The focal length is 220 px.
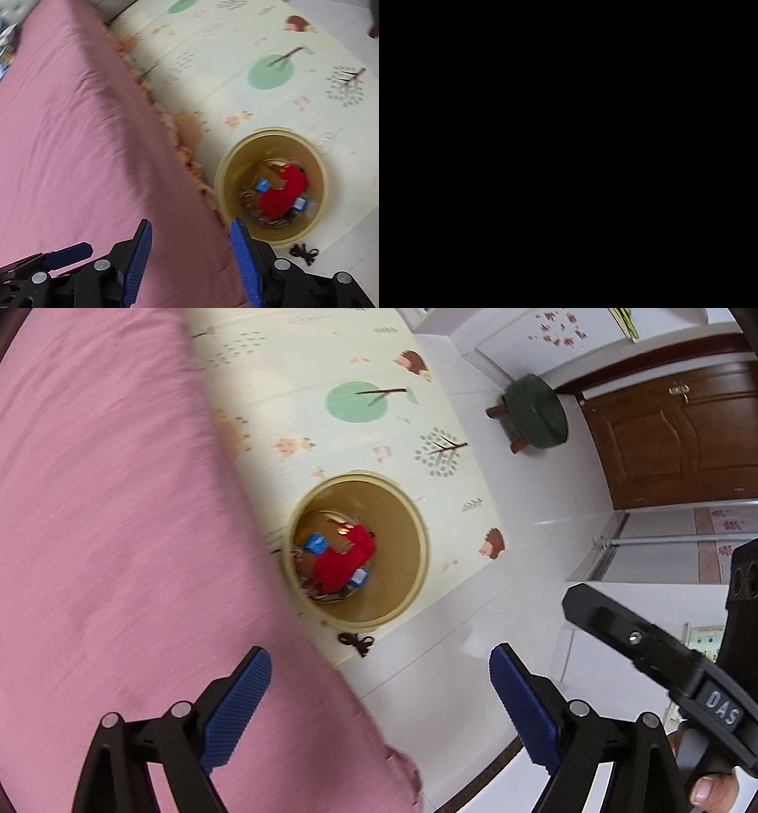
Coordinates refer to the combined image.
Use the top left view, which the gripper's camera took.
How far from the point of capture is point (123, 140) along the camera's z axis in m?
0.399

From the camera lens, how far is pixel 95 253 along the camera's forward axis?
1.063ft

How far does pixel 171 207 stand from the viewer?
37.1cm

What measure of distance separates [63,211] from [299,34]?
1.091m

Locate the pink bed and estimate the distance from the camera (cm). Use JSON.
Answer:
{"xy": [78, 129], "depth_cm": 41.4}

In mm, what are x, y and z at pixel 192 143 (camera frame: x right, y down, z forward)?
(11, -42, 868)

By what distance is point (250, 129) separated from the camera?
79.7 cm

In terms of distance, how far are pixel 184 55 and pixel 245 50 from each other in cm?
29.9

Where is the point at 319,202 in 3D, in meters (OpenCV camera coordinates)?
(0.318, 0.112, 0.455)

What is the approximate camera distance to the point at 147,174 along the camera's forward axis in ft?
1.254

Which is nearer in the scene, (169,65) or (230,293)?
(230,293)

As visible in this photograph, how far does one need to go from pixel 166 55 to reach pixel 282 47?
57.2cm

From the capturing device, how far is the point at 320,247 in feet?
1.972

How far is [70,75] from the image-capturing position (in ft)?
1.599

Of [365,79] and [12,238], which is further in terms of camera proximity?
[365,79]

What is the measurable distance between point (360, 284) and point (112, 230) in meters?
0.847

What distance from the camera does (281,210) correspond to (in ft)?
2.042

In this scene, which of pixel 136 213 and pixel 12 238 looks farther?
pixel 12 238
